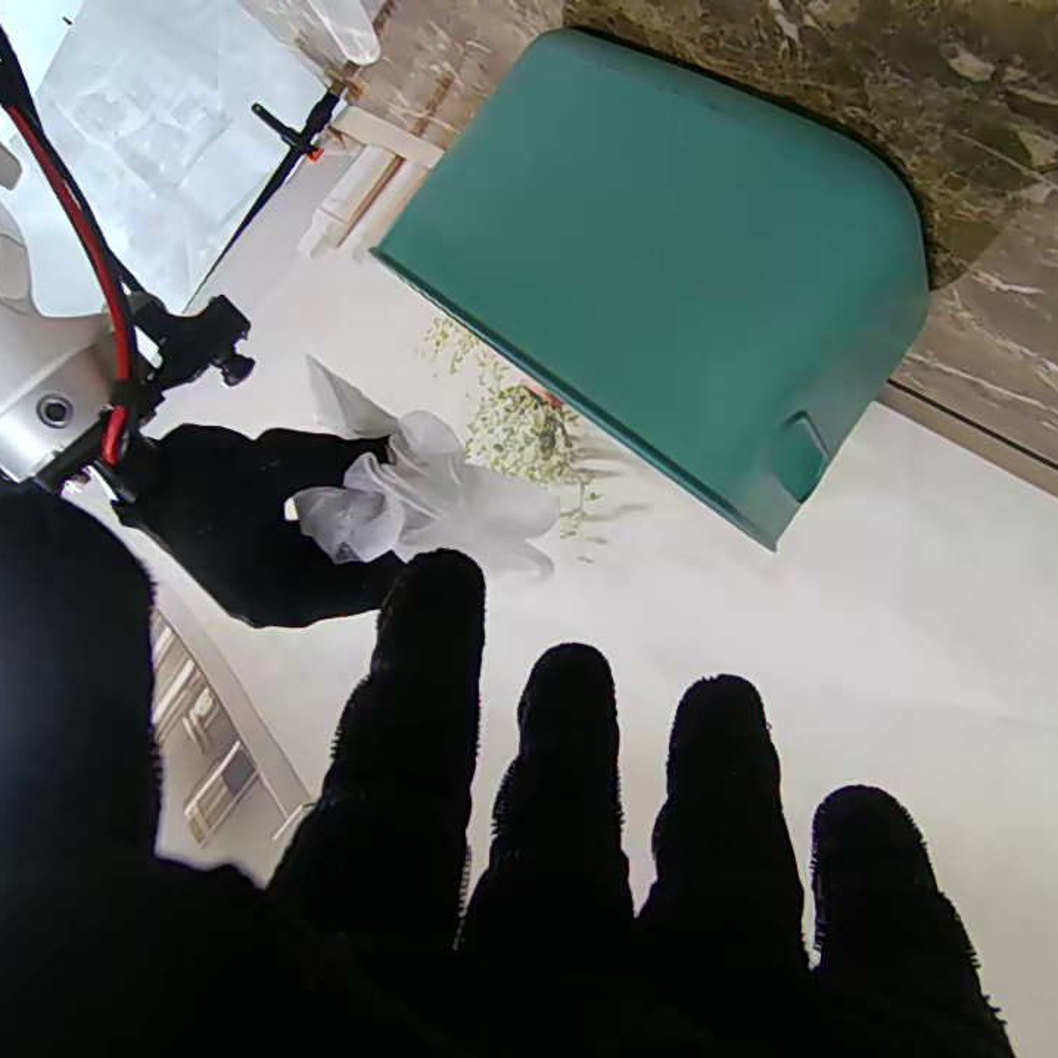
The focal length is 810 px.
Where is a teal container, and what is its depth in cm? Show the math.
Position in the image: (649, 230)
Opposite edges: (570, 404), (784, 109)
Apparent size = sqrt((784 - 570)^2 + (404 - 109)^2) = 364 px
True size ≈ 14.2 cm
Depth = focal length * true size / apparent size = 810 * 14.2 / 364 = 31.6 cm
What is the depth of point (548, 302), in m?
0.347
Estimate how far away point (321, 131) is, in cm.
122.4
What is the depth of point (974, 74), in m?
0.238
